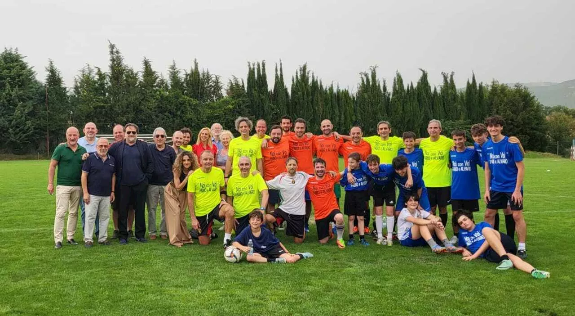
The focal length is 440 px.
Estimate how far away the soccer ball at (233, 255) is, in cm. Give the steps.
Endpoints: (223, 254), (242, 254)
Real span ≈ 23.1 cm
Apparent span = 242 - 223 = 19 px
Depth = focal length × real span / apparent span = 440 × 23.1 / 19 = 534.9 cm
